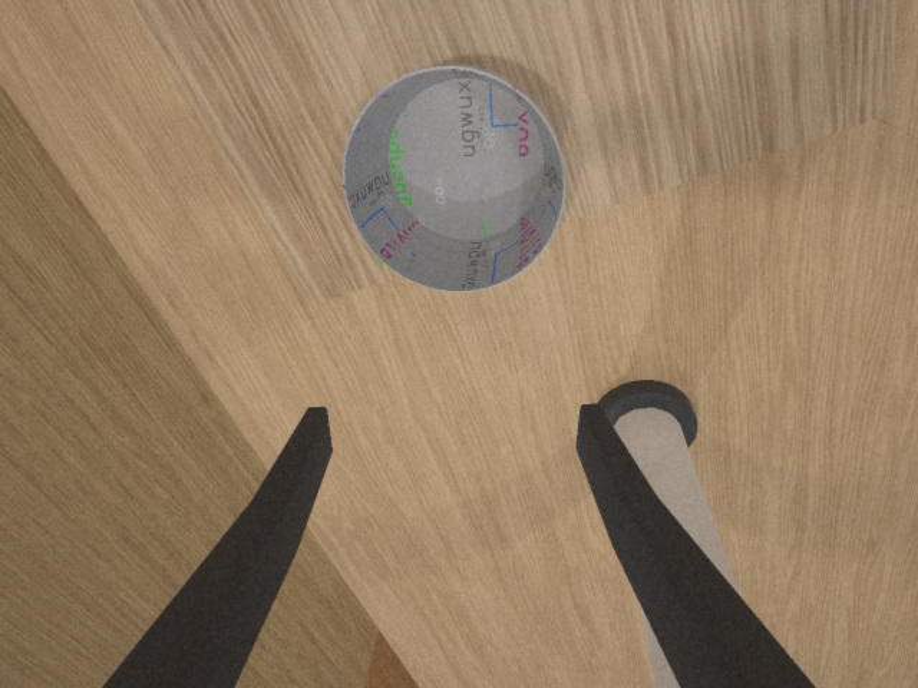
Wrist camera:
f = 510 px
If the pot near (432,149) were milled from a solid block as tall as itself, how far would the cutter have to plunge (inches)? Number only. 2.6
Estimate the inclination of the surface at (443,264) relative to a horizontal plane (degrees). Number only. 80
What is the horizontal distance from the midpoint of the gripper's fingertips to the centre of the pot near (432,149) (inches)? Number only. 1.7
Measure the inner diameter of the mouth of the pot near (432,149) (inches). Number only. 5.3
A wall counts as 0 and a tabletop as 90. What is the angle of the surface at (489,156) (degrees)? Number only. 90
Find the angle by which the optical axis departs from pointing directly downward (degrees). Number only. 34
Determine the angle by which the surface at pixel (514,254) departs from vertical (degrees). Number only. 8
